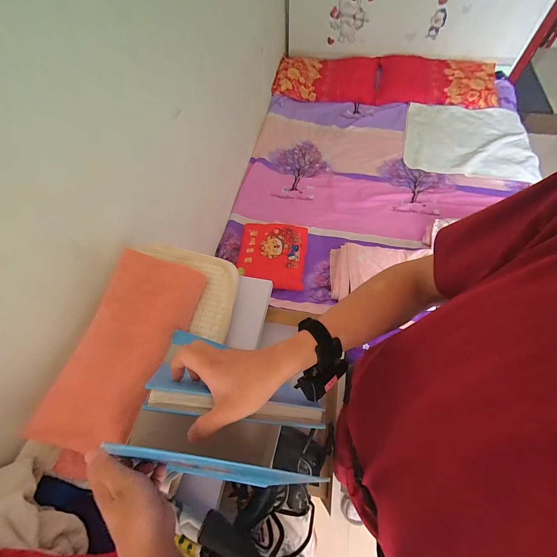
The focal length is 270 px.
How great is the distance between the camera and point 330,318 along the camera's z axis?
0.34 m

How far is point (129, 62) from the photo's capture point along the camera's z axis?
3.913ft

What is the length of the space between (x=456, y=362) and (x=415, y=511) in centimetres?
14.9

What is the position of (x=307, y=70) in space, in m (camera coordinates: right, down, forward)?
(0.199, -1.421, 1.824)

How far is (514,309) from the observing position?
193 mm

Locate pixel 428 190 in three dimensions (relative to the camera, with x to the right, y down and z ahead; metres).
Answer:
(0.771, -0.452, 1.369)

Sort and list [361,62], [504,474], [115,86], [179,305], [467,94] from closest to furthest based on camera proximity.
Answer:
1. [504,474]
2. [179,305]
3. [115,86]
4. [467,94]
5. [361,62]

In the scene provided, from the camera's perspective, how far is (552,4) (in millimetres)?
1436

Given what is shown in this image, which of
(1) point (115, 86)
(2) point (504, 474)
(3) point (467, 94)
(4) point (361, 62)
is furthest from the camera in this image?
(4) point (361, 62)

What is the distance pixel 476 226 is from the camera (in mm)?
278

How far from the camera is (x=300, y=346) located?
12.47 inches

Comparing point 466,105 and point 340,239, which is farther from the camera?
point 466,105

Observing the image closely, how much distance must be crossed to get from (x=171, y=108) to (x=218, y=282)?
117.6 centimetres

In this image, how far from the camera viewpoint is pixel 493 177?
1380 millimetres

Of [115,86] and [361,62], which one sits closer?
[115,86]

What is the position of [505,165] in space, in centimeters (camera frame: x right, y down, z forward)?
(120.0, -59.8, 141.3)

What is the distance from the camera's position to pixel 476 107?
159.2cm

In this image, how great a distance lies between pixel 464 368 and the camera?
0.23 meters

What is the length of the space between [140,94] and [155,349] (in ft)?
4.37

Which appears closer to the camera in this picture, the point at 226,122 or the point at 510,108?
the point at 226,122

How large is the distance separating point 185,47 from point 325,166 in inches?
32.74

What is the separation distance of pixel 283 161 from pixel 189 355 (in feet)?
4.83

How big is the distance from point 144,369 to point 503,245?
534mm
